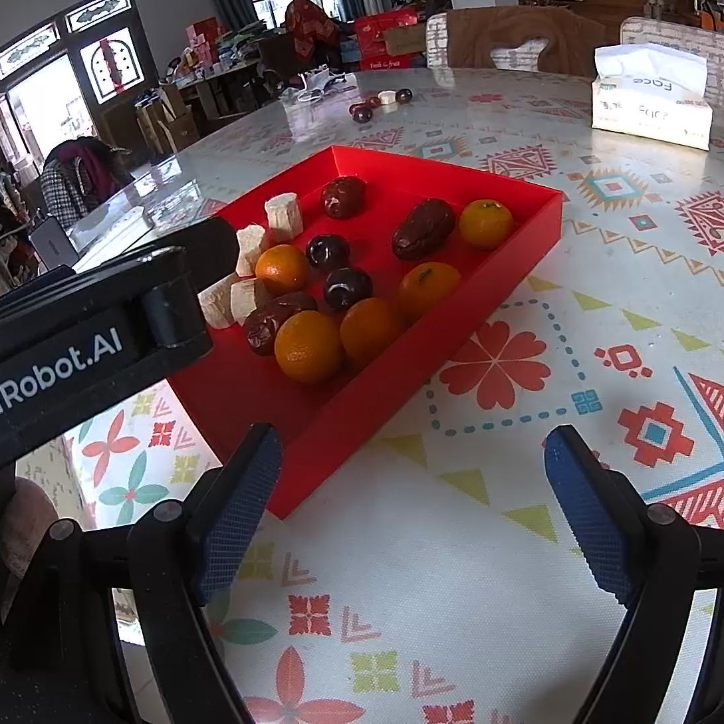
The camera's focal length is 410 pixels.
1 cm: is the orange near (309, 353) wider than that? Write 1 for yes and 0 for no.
1

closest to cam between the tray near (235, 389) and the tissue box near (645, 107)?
The tray.

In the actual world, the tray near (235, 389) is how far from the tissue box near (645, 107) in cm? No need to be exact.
45 cm.

